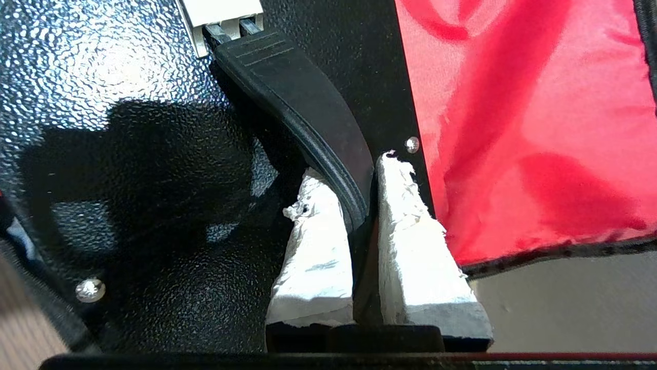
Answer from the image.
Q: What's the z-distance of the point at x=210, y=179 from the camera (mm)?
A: Roughly 141 millimetres from the viewpoint.
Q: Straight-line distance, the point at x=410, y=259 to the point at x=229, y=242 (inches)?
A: Approximately 3.6 inches.
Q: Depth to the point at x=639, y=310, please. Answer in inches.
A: Roughly 10.3 inches.
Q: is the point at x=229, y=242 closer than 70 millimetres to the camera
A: no
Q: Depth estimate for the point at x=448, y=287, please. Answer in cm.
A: Estimated at 7.5 centimetres.
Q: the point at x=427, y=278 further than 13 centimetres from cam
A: no
